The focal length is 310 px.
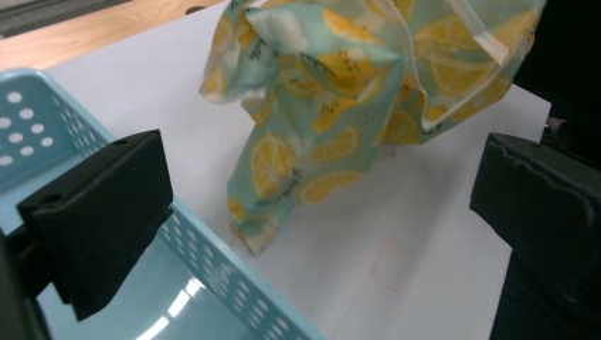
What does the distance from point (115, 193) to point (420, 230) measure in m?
0.29

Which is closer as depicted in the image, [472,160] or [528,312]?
[528,312]

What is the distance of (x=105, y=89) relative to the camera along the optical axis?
1.078ft

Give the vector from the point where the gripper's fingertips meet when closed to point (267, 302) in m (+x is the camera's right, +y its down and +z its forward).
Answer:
(-0.023, 0.076, 0.059)

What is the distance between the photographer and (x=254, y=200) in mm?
217

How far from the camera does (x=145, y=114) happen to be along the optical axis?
0.32 metres

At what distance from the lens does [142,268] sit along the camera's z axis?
0.23 metres

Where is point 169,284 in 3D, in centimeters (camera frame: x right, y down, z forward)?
(-9.8, 8.5, 22.9)

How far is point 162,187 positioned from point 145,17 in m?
0.47

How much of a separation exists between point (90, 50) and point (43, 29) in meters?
0.07

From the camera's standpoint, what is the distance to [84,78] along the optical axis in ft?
1.09

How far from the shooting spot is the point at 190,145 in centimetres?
30.8

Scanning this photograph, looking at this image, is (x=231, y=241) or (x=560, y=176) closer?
(x=560, y=176)

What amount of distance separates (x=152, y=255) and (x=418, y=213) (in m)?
0.25

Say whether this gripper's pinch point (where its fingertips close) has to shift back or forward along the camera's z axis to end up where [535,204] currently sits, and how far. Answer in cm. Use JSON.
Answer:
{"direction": "back", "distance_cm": 4.1}

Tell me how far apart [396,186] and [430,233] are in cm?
5.8

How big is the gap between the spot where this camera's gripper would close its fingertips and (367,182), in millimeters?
230

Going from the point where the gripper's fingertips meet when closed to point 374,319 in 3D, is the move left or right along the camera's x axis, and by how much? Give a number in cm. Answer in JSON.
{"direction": "right", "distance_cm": 5.5}

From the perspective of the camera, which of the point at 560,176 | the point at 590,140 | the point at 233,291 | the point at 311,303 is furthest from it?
the point at 590,140

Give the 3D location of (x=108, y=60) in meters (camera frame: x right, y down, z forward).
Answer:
(-0.222, -0.127, 0.352)

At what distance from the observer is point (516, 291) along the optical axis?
0.29 meters

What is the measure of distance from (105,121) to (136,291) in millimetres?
178

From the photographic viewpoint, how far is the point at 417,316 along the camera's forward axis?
0.26m

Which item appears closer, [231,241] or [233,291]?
[233,291]

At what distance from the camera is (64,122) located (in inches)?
9.68

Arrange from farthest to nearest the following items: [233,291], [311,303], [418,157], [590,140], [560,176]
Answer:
1. [590,140]
2. [418,157]
3. [311,303]
4. [233,291]
5. [560,176]

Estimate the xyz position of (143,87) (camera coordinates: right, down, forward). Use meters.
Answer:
(-0.173, -0.092, 0.338)
